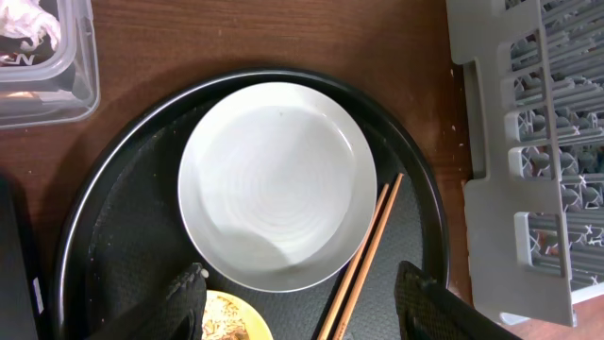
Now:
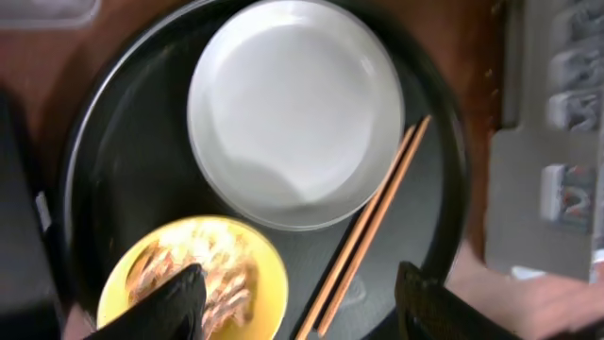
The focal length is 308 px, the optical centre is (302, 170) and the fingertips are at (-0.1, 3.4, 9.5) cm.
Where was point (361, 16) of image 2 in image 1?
[330, 94]
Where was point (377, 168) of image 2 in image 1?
[357, 226]
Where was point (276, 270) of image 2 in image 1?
[264, 335]
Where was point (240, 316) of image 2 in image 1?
out of view
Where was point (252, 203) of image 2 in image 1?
[239, 269]
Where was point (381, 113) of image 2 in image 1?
[358, 175]
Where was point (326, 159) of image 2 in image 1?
[308, 221]
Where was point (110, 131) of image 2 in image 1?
[105, 211]
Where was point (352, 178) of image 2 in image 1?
[335, 237]
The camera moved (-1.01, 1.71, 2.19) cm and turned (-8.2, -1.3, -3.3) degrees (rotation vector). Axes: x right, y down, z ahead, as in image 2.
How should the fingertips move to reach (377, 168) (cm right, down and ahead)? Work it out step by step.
Match in image 1: (357, 226)
Lens distortion: small
Corrected for the turn = (357, 226) rotated by (8.2, 1.3, 3.3) degrees = (361, 185)
Disparity in y = 185 - 168 = 17 px
Pixels from centre = 185 - 170 = 15 px
Depth = (focal length × move down - pixels from centre × move ahead) / disparity = (308 × 1.71 - 15 × 2.19) / 17 = (526.68 - 32.85) / 17 = 493.83 / 17 = 29.0 cm
Right of the camera = (x - centre x) × depth / focal length = (377 - 302) × 29.0 / 308 = 7.1 cm
Down from the camera = (y - centre y) × depth / focal length = (168 - 170) × 29.0 / 308 = -0.2 cm
Offset = (right, down, depth) - fingertips = (7.1, -0.2, 29.0) - (-0.1, 3.4, 9.5) = (7.2, -3.6, 19.5) cm
Would closing now pinch that exact spot? no
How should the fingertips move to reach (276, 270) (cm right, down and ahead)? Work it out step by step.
Match in image 1: (264, 335)
Lens distortion: small, but the parallax is too slight for a reliable depth
Depth by eye ≈ 23.0 cm
Right of the camera = (x - centre x) × depth / focal length = (276 - 302) × 23.0 / 308 = -1.9 cm
Down from the camera = (y - centre y) × depth / focal length = (270 - 170) × 23.0 / 308 = 7.5 cm
Offset = (right, down, depth) - fingertips = (-1.9, 7.5, 23.0) - (-0.1, 3.4, 9.5) = (-1.8, 4.1, 13.5) cm
Would closing now pinch that exact spot? no
